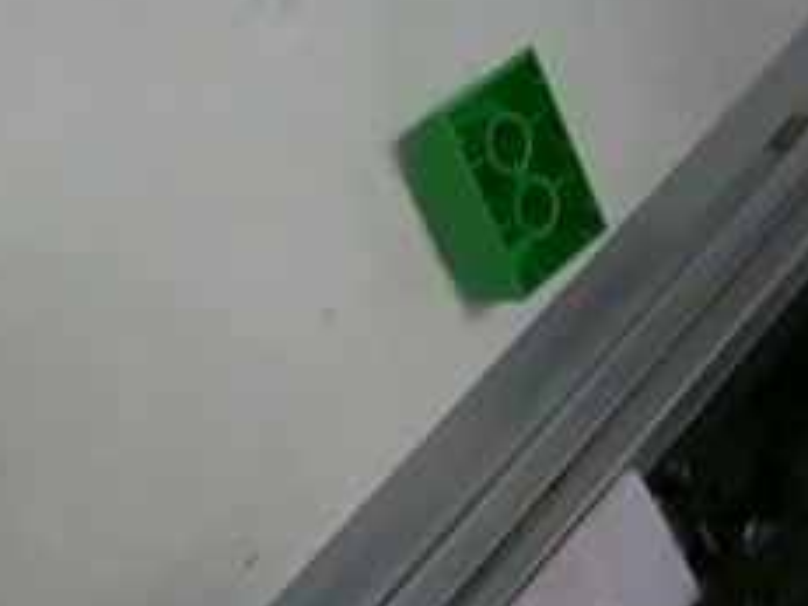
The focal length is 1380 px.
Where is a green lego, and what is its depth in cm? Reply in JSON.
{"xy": [501, 169], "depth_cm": 30.5}
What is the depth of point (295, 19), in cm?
29.4
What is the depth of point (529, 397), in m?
0.347
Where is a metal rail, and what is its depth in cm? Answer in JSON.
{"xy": [624, 320], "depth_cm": 36.3}
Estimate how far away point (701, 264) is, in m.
0.380
